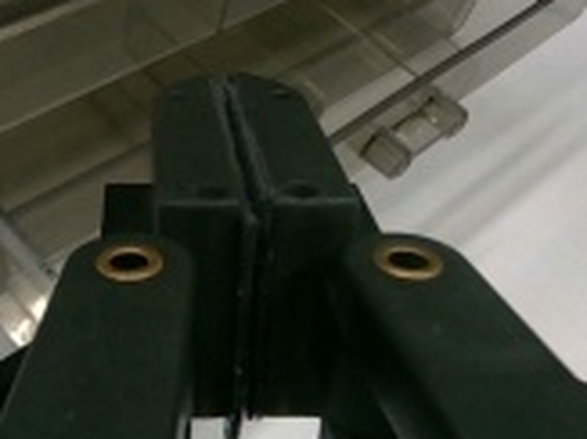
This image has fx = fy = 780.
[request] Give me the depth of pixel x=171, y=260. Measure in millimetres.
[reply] Around 77 mm.
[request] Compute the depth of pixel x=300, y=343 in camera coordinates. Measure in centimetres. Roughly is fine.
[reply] The camera is 9 cm from pixel x=300, y=343.
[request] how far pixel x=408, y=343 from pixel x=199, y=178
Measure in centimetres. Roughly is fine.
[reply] Estimated: 3 cm.
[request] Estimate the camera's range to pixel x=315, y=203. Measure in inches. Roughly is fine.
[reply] I'd estimate 3 in.
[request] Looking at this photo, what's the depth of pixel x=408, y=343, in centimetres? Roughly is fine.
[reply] Its depth is about 7 cm.
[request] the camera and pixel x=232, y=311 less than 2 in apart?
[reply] no
